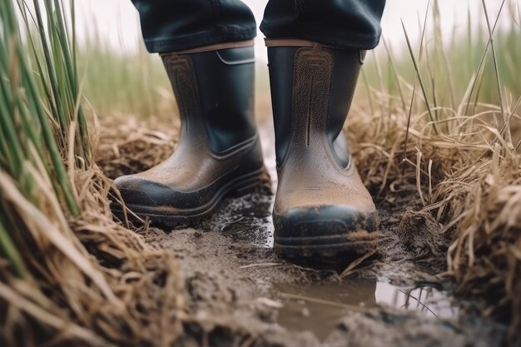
What is the direct line distance between the boot shaft at (312, 96) and the boot toe at (325, 234), in cm? -> 19 cm.
From the camera's point of view, is the boot sole at (202, 210) or the boot toe at (325, 234) farther away? -> The boot sole.
For this image, determine the depth of the muddy boot at (316, 155). I need it in cm. -> 88 cm.
Can u tell how long the boot toe at (325, 234) is
I need it in cm. -> 11 cm.
I'd like the real length of the muddy boot at (316, 155), please. I need it in cm. -> 27 cm.
